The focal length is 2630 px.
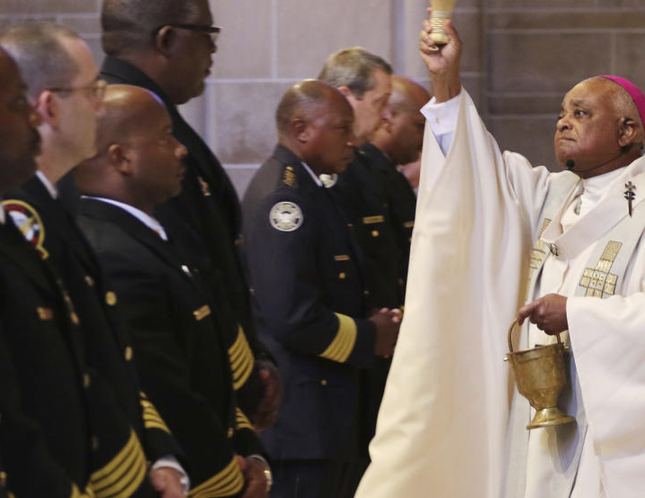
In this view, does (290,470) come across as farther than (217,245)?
Yes

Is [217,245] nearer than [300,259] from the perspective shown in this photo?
Yes

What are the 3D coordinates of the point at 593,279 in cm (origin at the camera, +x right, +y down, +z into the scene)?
(85, 10, 823)

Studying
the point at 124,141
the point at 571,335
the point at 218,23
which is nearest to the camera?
the point at 124,141

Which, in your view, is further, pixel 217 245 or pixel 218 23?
pixel 218 23

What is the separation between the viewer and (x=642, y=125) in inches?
338

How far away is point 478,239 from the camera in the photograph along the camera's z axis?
8.70 meters

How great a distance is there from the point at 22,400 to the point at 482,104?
42.9 feet

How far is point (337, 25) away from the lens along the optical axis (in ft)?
46.2

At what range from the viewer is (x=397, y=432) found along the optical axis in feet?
27.8

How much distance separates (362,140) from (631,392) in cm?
448

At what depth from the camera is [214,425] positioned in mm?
6264

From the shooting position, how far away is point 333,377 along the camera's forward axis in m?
9.82

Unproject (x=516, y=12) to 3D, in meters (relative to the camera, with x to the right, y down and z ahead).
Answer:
(1.35, -1.64, 18.29)

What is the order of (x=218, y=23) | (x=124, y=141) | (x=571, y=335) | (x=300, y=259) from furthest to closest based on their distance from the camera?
(x=218, y=23) → (x=300, y=259) → (x=571, y=335) → (x=124, y=141)

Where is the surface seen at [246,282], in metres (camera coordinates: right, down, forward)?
(-0.22, 0.10, 7.72)

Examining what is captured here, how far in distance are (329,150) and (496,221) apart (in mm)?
1509

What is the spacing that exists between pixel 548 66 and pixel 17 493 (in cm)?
1406

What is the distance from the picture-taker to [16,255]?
186 inches

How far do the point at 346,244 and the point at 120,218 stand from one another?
3.72 meters

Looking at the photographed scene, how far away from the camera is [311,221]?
970cm

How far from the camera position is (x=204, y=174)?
293 inches

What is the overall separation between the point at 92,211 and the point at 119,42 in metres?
1.01
